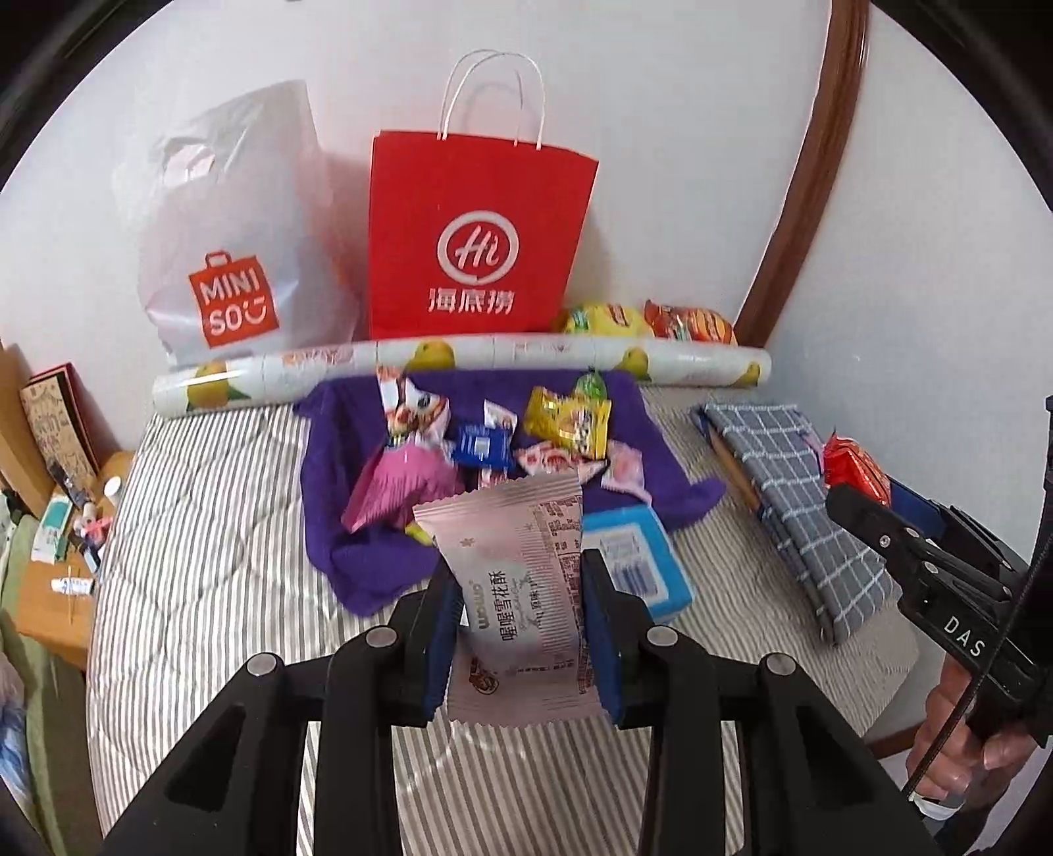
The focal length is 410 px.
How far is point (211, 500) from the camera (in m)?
0.292
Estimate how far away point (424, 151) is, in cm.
28.2
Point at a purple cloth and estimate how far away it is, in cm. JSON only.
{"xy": [370, 565], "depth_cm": 25.7}
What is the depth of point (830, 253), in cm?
49.6
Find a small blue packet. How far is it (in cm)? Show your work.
Pixel: (480, 447)
Edges: (453, 445), (510, 448)
Size in the image = √((510 − 453)² + (448 − 445)²) = 57 px
Physical size ≈ 4.8 cm
Depth = focal length × physical size ÷ size in the image = 410 × 4.8 ÷ 57 = 34.5 cm
